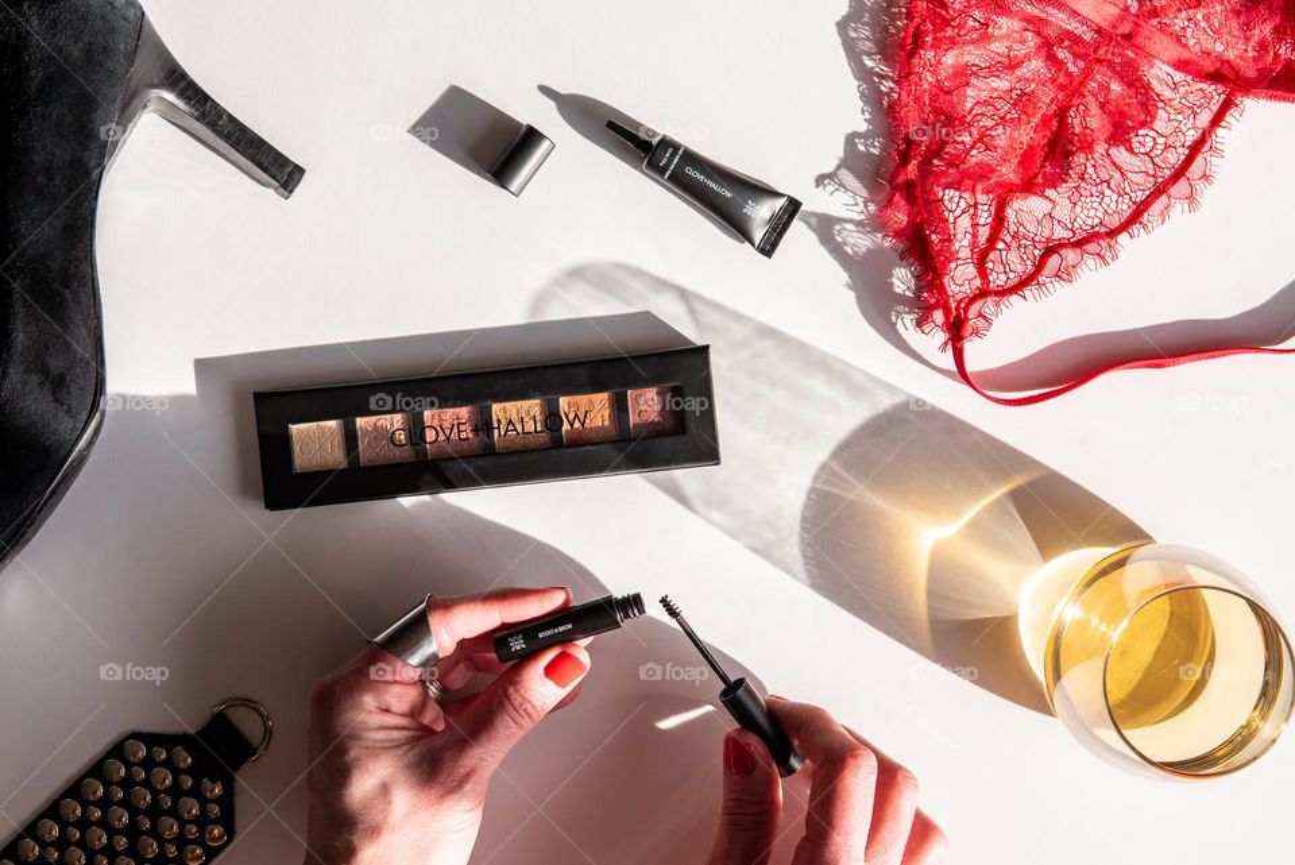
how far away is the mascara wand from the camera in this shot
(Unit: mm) 404 millimeters
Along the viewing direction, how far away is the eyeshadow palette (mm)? 430 millimeters
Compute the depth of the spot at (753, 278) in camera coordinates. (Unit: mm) 440 millimeters
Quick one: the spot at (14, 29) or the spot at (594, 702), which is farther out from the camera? the spot at (594, 702)
